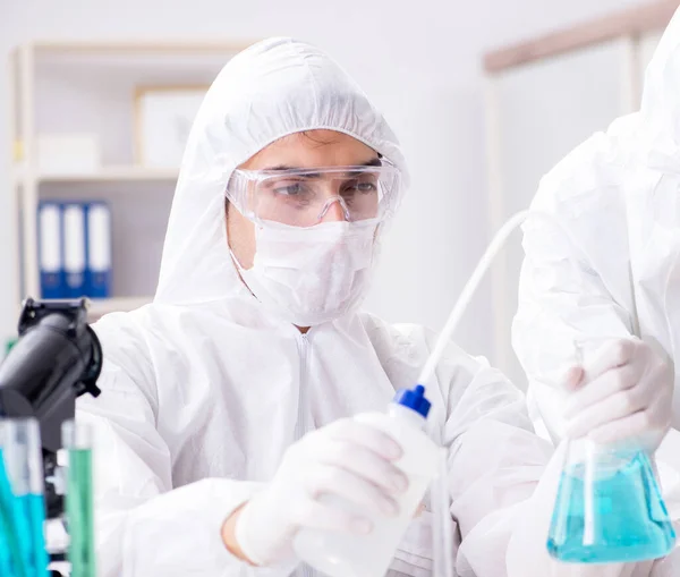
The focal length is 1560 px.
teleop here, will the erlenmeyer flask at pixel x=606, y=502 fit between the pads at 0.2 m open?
yep
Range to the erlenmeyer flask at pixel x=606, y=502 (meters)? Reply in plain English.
It's roughly 1.23 m from the lens.
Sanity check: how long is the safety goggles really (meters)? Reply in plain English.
I'd put the safety goggles at 0.18 m.
